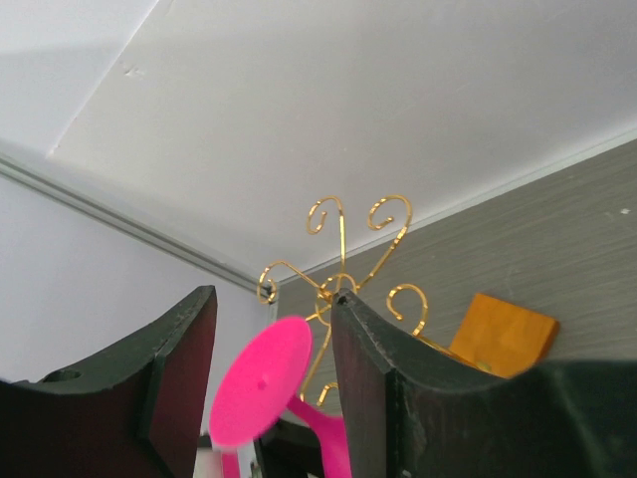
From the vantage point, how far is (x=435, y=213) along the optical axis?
0.837 meters

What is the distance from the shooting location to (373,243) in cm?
92.1

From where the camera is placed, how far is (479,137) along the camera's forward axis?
691mm

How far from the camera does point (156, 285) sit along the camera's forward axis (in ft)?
3.045

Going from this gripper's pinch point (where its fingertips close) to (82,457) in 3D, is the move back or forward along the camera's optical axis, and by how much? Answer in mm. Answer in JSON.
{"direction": "back", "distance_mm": 96}

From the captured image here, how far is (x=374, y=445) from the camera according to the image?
82 mm

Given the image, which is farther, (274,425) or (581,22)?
(581,22)

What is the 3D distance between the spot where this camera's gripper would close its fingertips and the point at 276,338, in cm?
9.1

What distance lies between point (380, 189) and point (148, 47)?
1.477ft

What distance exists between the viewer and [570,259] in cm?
63.3

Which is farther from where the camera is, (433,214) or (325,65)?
(433,214)

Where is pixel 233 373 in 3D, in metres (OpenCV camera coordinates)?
(-0.048, 0.075, 0.235)

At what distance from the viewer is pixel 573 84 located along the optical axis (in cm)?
60.5

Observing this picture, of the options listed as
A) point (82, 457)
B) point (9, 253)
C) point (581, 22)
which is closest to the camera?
point (82, 457)

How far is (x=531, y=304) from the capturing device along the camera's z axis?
64.1 centimetres

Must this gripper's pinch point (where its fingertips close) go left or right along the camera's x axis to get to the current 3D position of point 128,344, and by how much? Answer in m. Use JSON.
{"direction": "left", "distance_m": 0.025}

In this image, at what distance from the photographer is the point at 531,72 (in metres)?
0.592

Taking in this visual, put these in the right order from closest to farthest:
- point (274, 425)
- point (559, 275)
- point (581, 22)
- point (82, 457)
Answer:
point (82, 457), point (274, 425), point (581, 22), point (559, 275)

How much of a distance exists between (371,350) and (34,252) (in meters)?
0.862

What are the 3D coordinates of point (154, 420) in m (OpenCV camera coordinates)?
(-0.029, 0.032, 0.073)

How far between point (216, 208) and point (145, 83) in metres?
0.306

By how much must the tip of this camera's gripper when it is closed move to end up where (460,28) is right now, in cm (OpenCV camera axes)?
(18.9, -27.8, 39.7)

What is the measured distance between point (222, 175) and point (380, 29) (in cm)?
38.1

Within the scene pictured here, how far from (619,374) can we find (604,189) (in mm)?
719

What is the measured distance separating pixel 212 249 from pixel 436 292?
1.712 feet

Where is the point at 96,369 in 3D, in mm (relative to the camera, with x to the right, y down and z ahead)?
(-40, 24, 74)

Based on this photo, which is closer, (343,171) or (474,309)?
(474,309)
